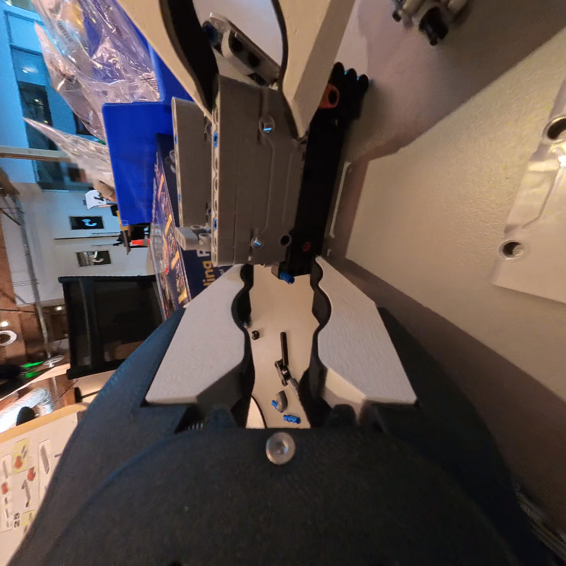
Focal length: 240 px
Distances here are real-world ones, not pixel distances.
How far is the point at (383, 77) from the point at (477, 291)? No need to be exact.
10 cm
What's the camera's distance to the point at (200, 129)? No need to be exact.
14 cm
Would you say the point at (552, 488) sits under 20 cm away from the camera? Return a boolean.
True
Determine whether the point at (383, 77) is positioned farther from the camera than the point at (16, 522). Return a boolean.
False
From this vantage point, how far off is the point at (477, 291)? No need to be exact.
9 cm
